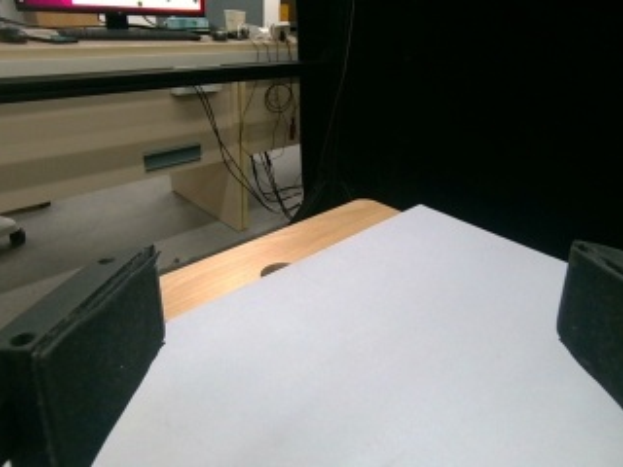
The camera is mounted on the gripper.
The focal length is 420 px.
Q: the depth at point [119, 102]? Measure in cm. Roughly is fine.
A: 128 cm
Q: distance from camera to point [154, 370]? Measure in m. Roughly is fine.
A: 0.33 m
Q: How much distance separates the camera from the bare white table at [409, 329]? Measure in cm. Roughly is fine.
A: 38 cm
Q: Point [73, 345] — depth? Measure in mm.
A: 62 mm
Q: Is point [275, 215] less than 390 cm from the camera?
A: yes
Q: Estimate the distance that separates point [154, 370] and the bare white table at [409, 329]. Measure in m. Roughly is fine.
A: 0.22 m
